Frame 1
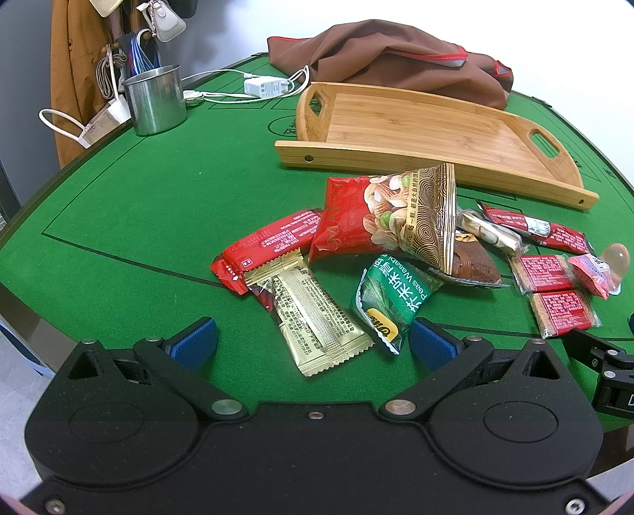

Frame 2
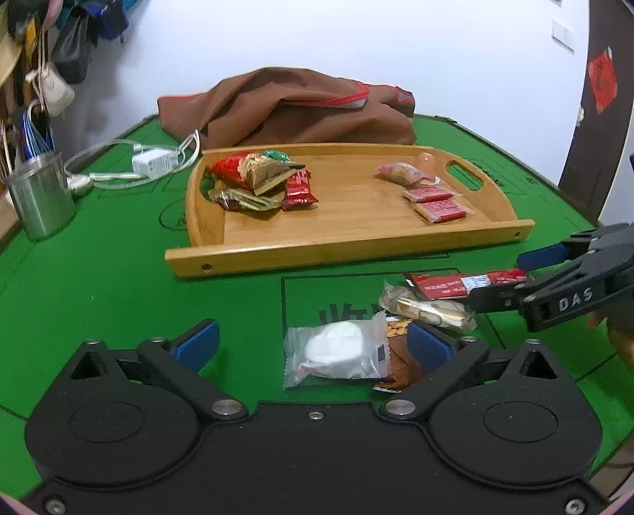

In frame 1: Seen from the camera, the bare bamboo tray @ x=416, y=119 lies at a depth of 14.2 inches.
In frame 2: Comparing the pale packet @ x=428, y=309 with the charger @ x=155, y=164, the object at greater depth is the charger.
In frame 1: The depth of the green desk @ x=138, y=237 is 8.3 inches.
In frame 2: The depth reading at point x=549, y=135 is 36.7 inches.
